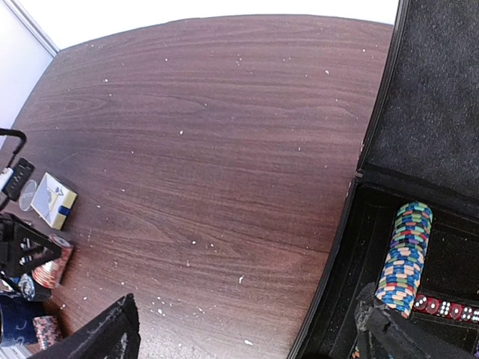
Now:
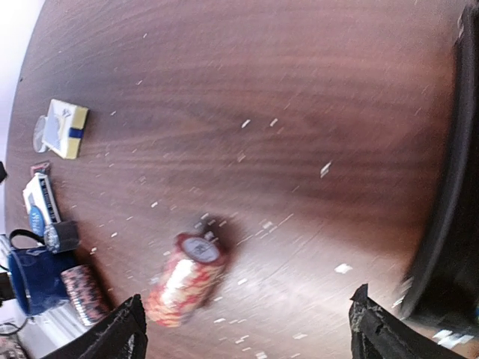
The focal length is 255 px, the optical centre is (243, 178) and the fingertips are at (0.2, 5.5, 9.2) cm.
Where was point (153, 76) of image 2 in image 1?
[135, 189]
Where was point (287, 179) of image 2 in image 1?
[216, 282]
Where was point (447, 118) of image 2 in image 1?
[327, 252]
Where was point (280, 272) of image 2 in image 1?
[206, 341]
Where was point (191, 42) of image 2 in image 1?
[165, 172]
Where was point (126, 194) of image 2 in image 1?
[101, 271]
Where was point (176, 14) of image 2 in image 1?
[158, 143]
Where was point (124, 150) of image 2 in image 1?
[104, 238]
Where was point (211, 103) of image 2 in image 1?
[173, 223]
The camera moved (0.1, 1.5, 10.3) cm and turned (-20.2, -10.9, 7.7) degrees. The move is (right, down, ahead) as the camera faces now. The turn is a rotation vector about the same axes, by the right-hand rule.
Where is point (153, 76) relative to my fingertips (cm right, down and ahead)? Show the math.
Match in image 1: (135, 189)
Lens distortion: too large to triangulate
Depth ≈ 22.3 cm
Right of the camera ≈ -8.7 cm
Down from the camera ≈ -9.8 cm
From the fingertips = (right, down, depth) - fingertips = (-8.7, -9.8, 22.3) - (0.2, 5.5, 9.2) = (-8.9, -15.3, 13.1) cm
Between the fingers? no
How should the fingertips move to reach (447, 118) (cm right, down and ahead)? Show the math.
Match in image 1: (327, 252)
Lens distortion: too large to triangulate
Depth ≈ 12.7 cm
Right of the camera ≈ 13.6 cm
Down from the camera ≈ -3.9 cm
From the fingertips = (right, down, depth) - fingertips = (13.6, -3.9, 12.7) - (0.2, 5.5, 9.2) = (13.4, -9.4, 3.5) cm
Between the fingers? no
